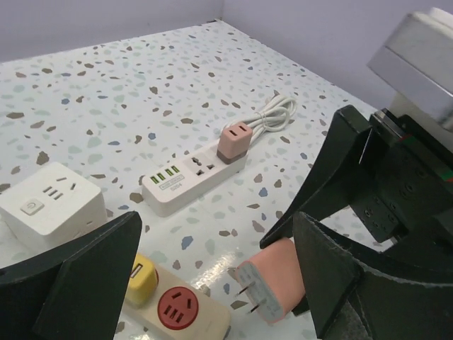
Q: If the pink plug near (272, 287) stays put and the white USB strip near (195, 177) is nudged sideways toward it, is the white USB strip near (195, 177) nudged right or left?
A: Right.
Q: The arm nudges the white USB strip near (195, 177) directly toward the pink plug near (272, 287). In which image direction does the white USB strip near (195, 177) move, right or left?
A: Right.
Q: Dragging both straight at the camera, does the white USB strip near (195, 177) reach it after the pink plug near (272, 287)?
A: Yes.
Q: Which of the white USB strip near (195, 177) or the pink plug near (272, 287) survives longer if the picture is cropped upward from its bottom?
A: The white USB strip.
